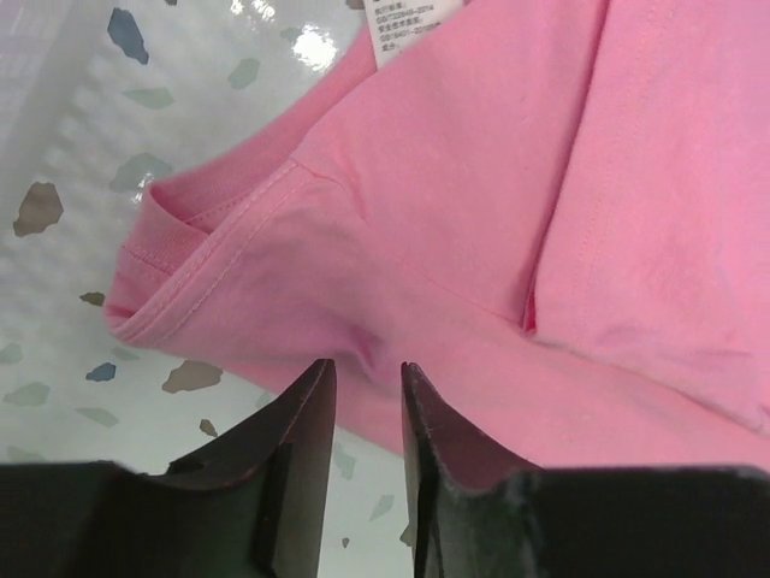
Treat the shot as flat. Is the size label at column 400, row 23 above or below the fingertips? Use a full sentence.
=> In the shot, the size label at column 400, row 23 is above the fingertips.
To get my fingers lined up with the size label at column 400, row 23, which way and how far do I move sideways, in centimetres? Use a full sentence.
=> The lateral move that lines the hand up with the size label at column 400, row 23 is 1.1 cm right.
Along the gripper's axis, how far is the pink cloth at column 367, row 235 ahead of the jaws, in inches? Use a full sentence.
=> The fingertips would draw level with the pink cloth at column 367, row 235 after a forward move of 1.6 in.
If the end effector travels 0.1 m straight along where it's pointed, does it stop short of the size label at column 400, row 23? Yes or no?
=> No
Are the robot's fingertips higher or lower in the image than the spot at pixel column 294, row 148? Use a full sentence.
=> The robot's fingertips are lower in the image.
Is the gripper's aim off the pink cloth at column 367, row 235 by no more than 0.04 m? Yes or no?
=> Yes
